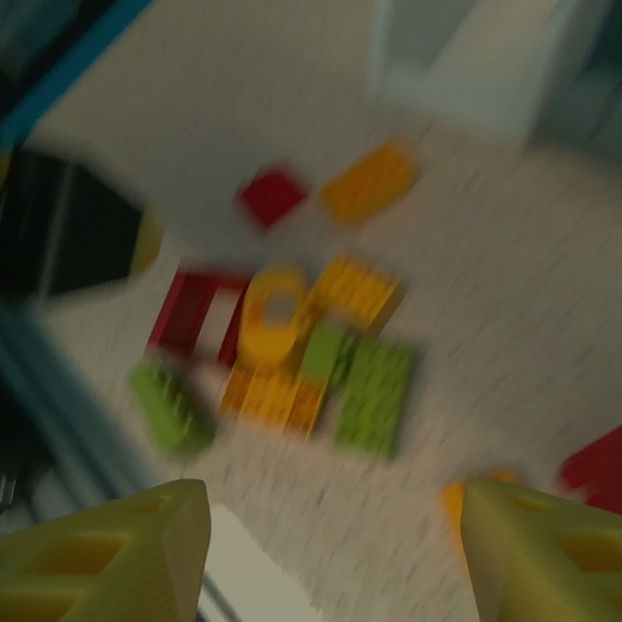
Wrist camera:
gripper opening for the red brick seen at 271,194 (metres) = 0.041
